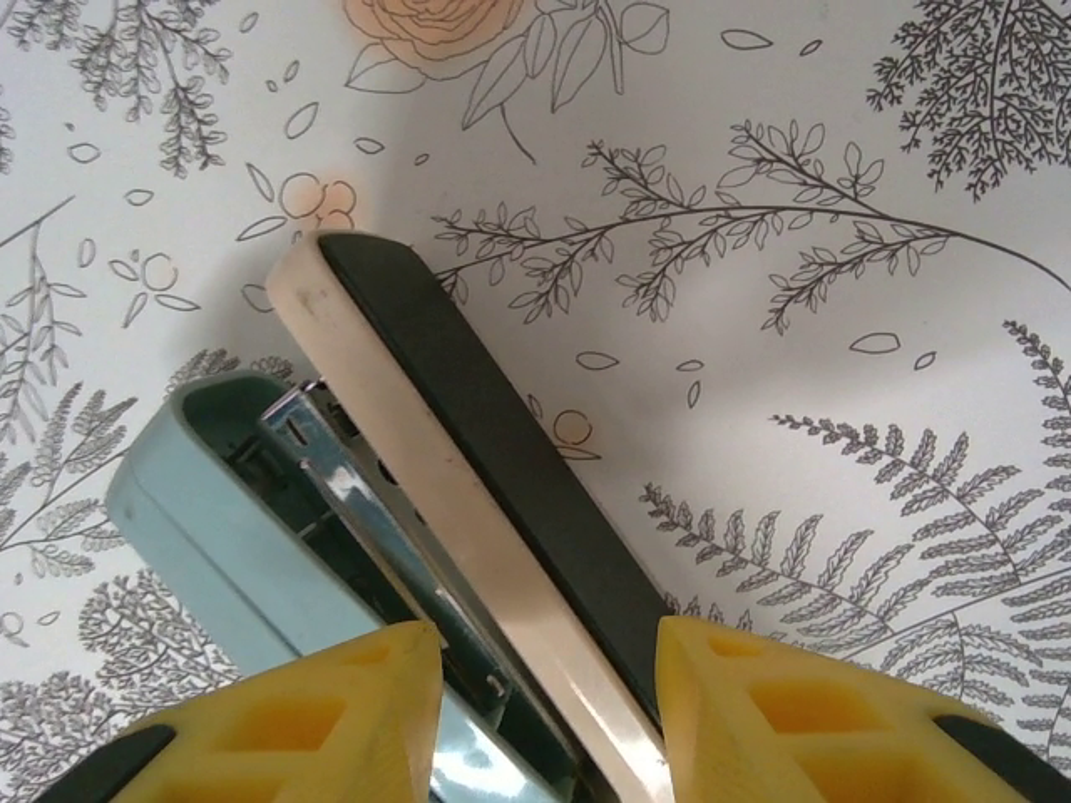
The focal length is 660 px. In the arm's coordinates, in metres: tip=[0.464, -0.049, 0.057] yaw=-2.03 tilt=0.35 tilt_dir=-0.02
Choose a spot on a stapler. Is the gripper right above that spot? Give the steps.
Stapler: at (452, 485)
Where the gripper would land: (551, 640)
Offset right in the image ≈ -0.014 m
Offset up in the image ≈ 0.023 m
Image right, in the arm's axes = (cos(yaw), sin(yaw)) = (cos(-2.03), sin(-2.03)) = (-0.443, -0.896)
Image up, in the arm's axes = (-sin(yaw), cos(yaw)) = (0.896, -0.443)
Move = offset right × image right + offset up × image up = -0.014 × (-0.443, -0.896) + 0.023 × (0.896, -0.443) = (0.027, 0.002) m
Target = tip + move = (0.464, -0.049) + (0.027, 0.002) = (0.491, -0.047) m
Distance to move = √(0.027² + 0.002²) = 0.027 m
Lined up (within 0.02 m)? 0.027 ≥ 0.02, so no
